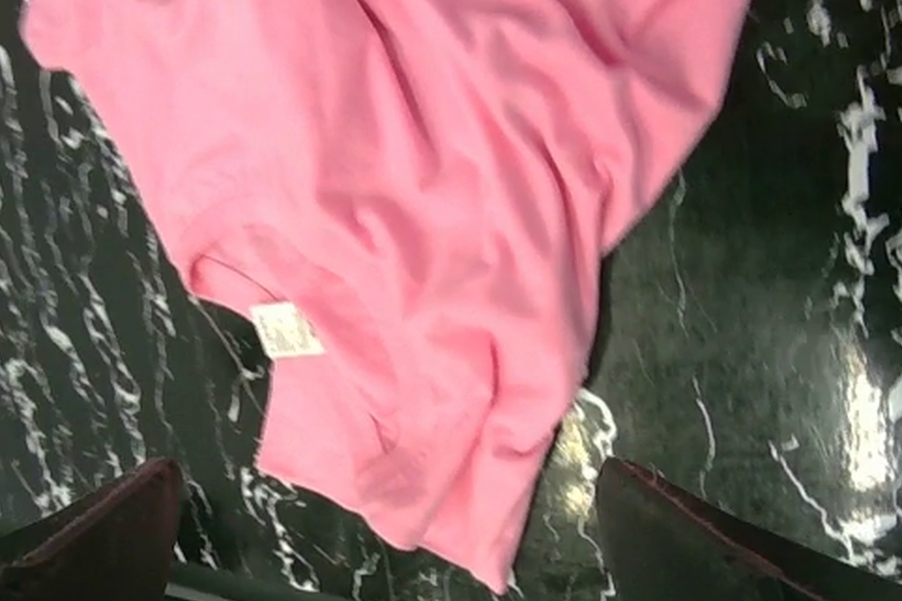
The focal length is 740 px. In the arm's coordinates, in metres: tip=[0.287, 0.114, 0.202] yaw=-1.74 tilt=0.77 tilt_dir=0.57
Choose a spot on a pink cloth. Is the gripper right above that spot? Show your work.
Pink cloth: pixel (393, 128)
Where the gripper would land: (645, 300)
Error right in the image ≈ -0.116 m
Error up in the image ≈ 0.067 m
Image right, in the arm's axes = (cos(yaw), sin(yaw)) = (cos(-1.74), sin(-1.74)) = (-0.168, -0.986)
Image up, in the arm's axes = (-sin(yaw), cos(yaw)) = (0.986, -0.168)
Move = error right * image right + error up * image up = -0.116 * (-0.168, -0.986) + 0.067 * (0.986, -0.168) = (0.086, 0.103) m
New position = tip + move = (0.287, 0.114) + (0.086, 0.103) = (0.373, 0.217) m
Distance to move = sqrt(0.086^2 + 0.103^2) = 0.134 m
Lined up (within 0.02 m)? 0.134 >= 0.02, so no
